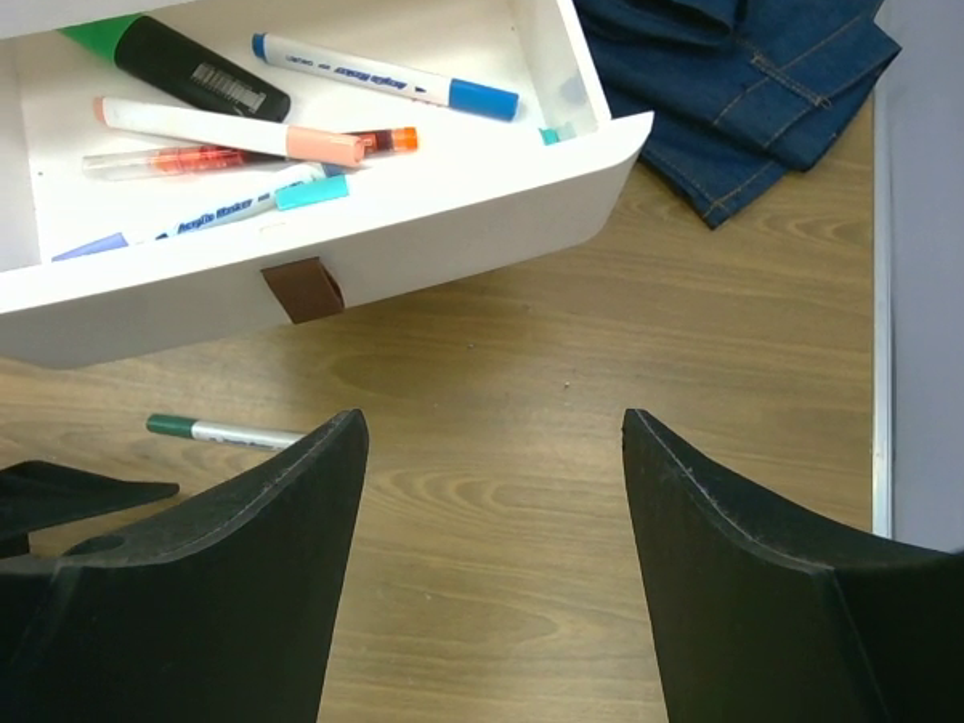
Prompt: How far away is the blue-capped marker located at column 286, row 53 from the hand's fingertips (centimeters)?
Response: Around 22 centimeters

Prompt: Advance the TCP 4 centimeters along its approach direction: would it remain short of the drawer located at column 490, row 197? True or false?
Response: True

